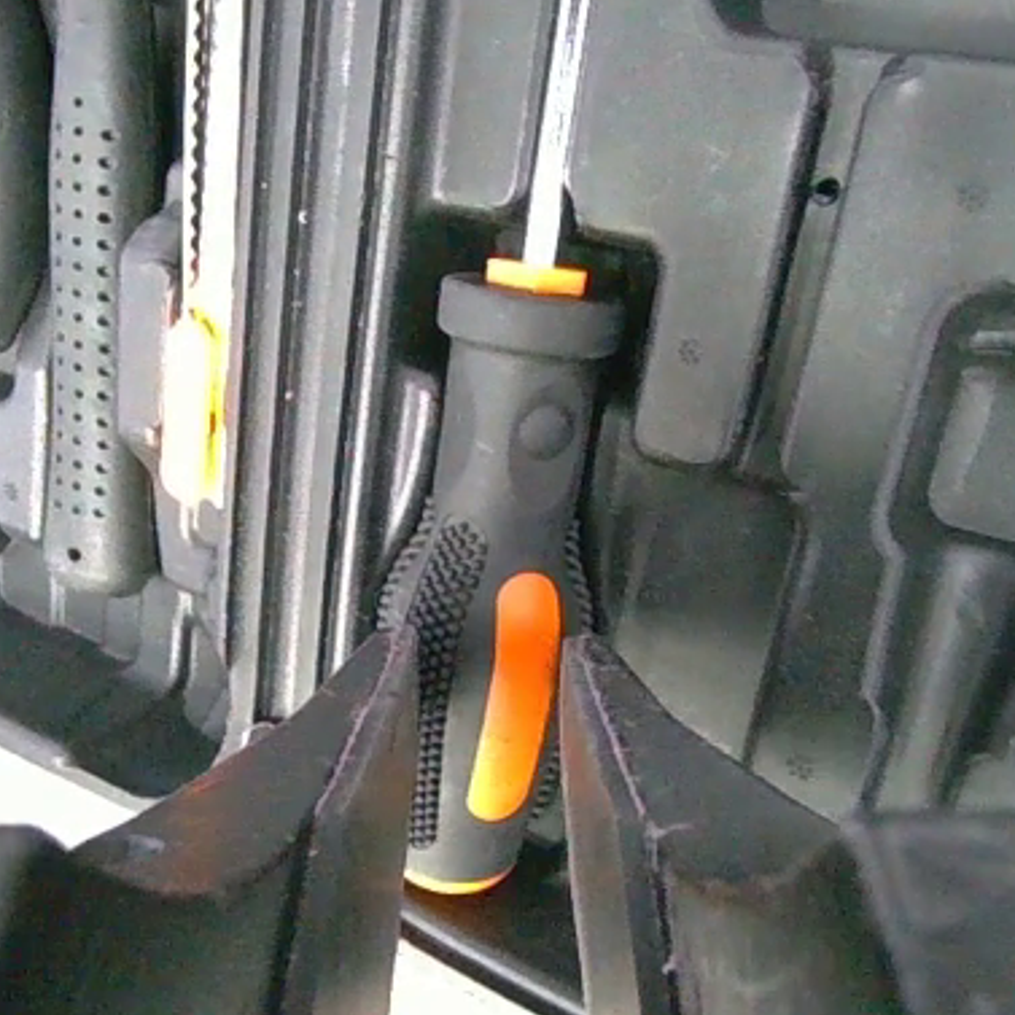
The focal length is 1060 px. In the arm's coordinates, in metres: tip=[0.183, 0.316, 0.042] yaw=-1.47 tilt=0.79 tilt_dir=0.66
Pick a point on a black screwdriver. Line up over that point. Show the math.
Black screwdriver: pixel (491, 585)
Spot straight below the gripper: (487, 655)
Error right in the image ≈ 0.002 m
Error up in the image ≈ 0.011 m
Image right, in the arm's axes = (cos(yaw), sin(yaw)) = (cos(-1.47), sin(-1.47)) = (0.101, -0.995)
Image up, in the arm's axes = (-sin(yaw), cos(yaw)) = (0.995, 0.101)
Move = error right × image right + error up × image up = 0.002 × (0.101, -0.995) + 0.011 × (0.995, 0.101) = (0.011, -0.001) m
Goal = tip + move = (0.183, 0.316) + (0.011, -0.001) = (0.194, 0.315) m
Distance to move = √(0.011² + (-0.001)²) = 0.011 m
Lined up to begin with (within 0.02 m)? 0.011 < 0.02, so yes
